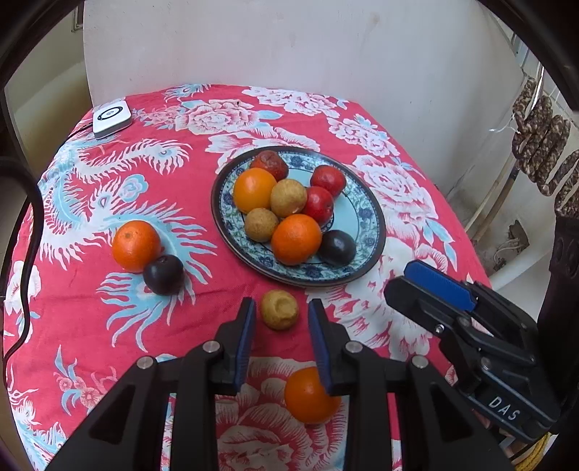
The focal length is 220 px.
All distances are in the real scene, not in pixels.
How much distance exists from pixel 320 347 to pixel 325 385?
0.055 ft

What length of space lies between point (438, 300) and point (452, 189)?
1.109m

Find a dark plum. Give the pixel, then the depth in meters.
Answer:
[164, 274], 0.117 meters

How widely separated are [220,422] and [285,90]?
0.477 meters

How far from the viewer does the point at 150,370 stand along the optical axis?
0.060 m

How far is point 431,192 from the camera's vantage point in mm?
269

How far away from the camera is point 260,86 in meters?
0.336

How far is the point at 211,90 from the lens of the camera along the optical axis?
29.5 cm

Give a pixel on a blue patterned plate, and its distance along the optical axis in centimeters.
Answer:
(362, 217), 19.3 centimeters

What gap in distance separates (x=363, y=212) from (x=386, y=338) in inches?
4.49

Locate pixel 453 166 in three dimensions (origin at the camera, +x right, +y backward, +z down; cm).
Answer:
(73.0, -67.4, -34.2)

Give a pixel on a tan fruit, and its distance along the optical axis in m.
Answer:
[279, 309], 0.123 m

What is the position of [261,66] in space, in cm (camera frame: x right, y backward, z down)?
(-3.3, -29.9, -32.6)

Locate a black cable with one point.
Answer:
[38,224]

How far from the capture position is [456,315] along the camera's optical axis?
82 mm

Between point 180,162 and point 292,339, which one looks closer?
point 292,339

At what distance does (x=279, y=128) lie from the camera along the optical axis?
0.850 feet

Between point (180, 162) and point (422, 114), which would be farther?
point (422, 114)

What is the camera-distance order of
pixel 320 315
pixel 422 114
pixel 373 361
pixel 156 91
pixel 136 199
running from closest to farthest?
pixel 373 361 → pixel 320 315 → pixel 136 199 → pixel 156 91 → pixel 422 114

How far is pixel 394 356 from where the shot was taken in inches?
5.33

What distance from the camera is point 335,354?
2.98 inches
